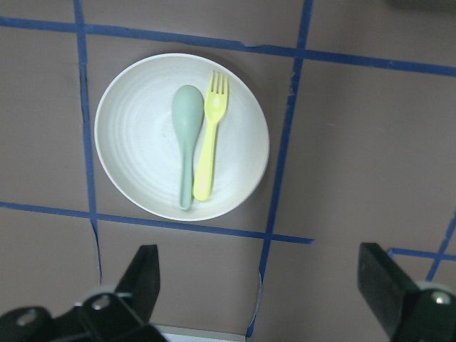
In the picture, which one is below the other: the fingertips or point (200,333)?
point (200,333)
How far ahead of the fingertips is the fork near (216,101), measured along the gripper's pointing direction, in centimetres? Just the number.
23.0
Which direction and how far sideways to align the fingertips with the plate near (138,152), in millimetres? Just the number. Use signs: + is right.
-133
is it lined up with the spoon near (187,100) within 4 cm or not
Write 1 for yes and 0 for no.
0
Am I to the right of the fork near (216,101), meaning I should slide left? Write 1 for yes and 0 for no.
1
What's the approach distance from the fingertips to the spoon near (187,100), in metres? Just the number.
0.231
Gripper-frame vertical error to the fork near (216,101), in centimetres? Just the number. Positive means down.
-6.9
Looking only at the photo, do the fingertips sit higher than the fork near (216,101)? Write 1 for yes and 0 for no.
0
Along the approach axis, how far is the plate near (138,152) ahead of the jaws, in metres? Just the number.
0.250
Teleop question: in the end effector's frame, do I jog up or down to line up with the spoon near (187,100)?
up
